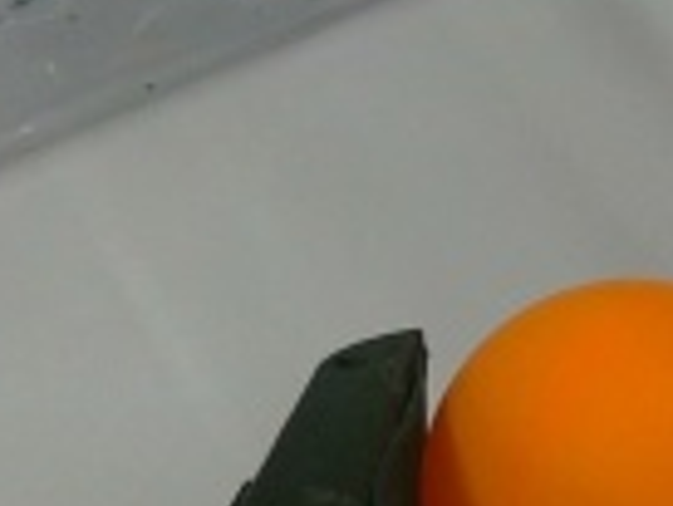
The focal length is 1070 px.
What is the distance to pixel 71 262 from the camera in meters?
0.187

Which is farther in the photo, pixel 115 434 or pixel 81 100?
pixel 81 100

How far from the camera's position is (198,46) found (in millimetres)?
210

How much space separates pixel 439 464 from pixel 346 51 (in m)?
0.134

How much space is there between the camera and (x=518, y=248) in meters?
0.177

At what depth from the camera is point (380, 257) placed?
18.0cm

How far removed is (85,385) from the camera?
0.571 feet

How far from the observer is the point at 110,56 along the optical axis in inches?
8.28

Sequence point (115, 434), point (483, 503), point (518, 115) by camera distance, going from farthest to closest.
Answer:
1. point (518, 115)
2. point (115, 434)
3. point (483, 503)

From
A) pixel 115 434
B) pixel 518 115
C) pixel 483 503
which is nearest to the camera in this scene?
pixel 483 503

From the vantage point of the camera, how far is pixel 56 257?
188 millimetres

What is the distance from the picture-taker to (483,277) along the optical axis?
0.575 feet

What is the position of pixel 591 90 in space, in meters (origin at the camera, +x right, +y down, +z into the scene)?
(0.047, -0.030, 0.194)

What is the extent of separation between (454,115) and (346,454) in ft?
0.409

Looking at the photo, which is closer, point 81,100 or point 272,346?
point 272,346

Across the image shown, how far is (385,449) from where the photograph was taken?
0.079 meters

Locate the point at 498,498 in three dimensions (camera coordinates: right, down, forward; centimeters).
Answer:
(1.2, 1.8, 7.5)

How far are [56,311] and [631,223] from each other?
9.5 cm

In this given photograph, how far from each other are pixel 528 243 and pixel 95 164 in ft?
0.249

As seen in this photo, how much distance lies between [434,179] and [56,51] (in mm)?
75

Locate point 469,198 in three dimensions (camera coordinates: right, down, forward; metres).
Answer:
(0.023, -0.009, 0.184)

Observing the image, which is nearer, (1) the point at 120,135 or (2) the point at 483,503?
(2) the point at 483,503
